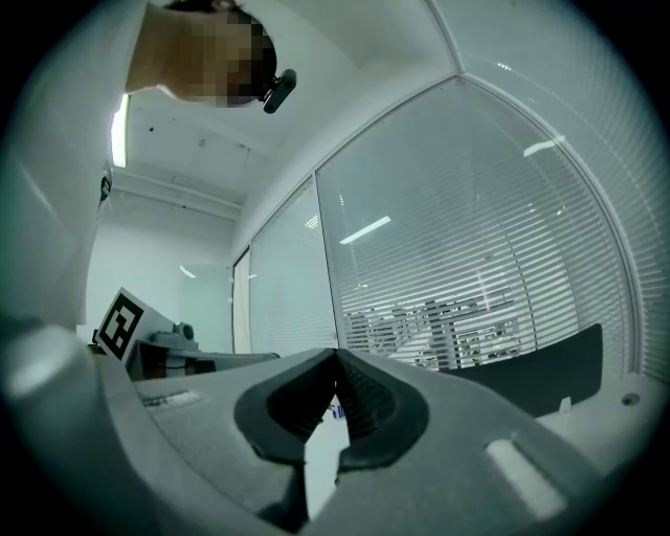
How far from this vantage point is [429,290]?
1.745ft

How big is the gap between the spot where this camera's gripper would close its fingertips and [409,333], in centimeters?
57.0

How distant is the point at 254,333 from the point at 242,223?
72.82 inches

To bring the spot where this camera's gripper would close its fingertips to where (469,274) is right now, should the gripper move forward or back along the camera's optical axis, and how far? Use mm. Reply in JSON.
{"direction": "forward", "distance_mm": 337}

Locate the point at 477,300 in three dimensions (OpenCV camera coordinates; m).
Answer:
(0.466, 0.112, 0.411)

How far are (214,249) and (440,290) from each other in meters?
3.204

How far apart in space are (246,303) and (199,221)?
2040 millimetres

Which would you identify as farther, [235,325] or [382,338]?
[235,325]

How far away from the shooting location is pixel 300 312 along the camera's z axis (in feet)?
3.286

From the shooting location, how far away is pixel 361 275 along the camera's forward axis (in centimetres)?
74.4

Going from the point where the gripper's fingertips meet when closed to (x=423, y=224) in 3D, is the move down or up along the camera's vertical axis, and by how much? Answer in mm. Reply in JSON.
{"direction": "up", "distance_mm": 226}

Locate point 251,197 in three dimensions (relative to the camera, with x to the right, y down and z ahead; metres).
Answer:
(-1.386, -1.145, 2.284)

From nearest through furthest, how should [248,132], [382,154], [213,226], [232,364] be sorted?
[232,364], [382,154], [248,132], [213,226]

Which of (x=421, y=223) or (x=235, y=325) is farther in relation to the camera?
(x=235, y=325)

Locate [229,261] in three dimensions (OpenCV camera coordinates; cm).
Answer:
(-190.8, -10.6, 251.3)

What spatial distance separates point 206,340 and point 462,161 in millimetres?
3186

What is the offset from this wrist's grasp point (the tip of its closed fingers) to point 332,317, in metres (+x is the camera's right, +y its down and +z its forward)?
(-0.014, 0.218, 0.714)

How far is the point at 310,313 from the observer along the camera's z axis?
93.8cm

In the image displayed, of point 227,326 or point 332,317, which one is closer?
point 332,317

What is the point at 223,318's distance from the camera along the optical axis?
210.8cm

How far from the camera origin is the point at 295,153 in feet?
4.877

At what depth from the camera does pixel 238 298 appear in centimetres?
209.4

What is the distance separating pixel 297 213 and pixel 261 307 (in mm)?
946

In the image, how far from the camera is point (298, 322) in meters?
1.001

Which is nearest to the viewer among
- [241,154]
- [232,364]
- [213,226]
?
[232,364]

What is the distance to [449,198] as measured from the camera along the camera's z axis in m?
0.515

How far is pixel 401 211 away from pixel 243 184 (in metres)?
2.808
